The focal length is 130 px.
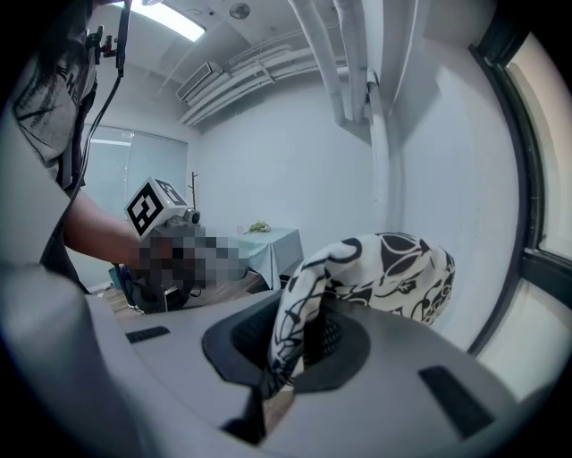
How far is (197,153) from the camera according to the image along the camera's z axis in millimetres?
2348

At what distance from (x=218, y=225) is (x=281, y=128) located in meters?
1.904

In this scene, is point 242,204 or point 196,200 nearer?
point 242,204

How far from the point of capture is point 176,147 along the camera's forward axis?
1.944 m

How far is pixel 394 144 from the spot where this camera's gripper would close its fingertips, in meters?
1.364

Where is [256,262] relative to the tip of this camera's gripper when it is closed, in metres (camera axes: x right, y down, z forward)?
(-0.294, 0.289, 1.102)

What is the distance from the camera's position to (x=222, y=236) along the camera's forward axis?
227.9 cm

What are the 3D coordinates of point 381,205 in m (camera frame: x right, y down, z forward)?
(0.636, -0.140, 0.814)

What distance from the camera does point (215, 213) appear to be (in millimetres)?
2285

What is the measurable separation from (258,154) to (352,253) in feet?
6.615

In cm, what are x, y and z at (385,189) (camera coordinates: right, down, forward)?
(65.4, -24.6, 77.6)

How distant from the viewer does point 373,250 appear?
78 mm

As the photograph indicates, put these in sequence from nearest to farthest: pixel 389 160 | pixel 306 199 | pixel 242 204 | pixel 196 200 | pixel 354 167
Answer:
pixel 389 160 → pixel 354 167 → pixel 306 199 → pixel 242 204 → pixel 196 200

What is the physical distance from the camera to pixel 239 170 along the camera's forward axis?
76.01 inches

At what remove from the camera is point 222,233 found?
7.452 ft

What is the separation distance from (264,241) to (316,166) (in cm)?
101.4

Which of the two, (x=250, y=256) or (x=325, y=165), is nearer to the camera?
(x=250, y=256)

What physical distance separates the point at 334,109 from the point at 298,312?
63.35 inches

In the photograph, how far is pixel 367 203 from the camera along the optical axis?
1286mm

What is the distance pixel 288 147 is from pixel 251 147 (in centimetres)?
61.1

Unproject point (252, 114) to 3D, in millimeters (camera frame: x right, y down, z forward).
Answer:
(-561, -1731, 1719)

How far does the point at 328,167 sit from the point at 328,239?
81.2cm

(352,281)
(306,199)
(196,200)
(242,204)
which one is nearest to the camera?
(352,281)

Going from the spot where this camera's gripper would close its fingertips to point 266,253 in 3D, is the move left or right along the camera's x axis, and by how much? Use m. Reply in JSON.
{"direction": "left", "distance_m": 0.180}

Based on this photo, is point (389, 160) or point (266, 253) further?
point (266, 253)

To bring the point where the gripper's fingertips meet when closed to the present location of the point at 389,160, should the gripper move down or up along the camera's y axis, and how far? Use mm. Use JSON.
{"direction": "up", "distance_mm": 499}

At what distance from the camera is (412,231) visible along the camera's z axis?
0.684 metres
